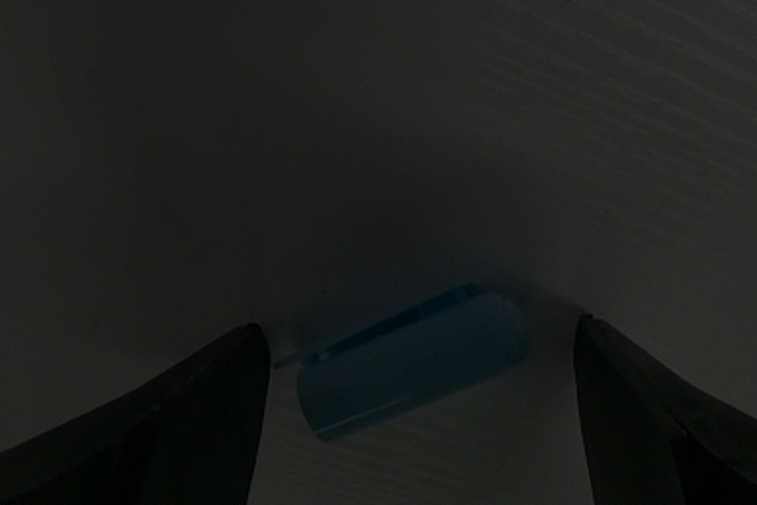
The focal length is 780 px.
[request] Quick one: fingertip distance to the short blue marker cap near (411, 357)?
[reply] 0.8 cm.
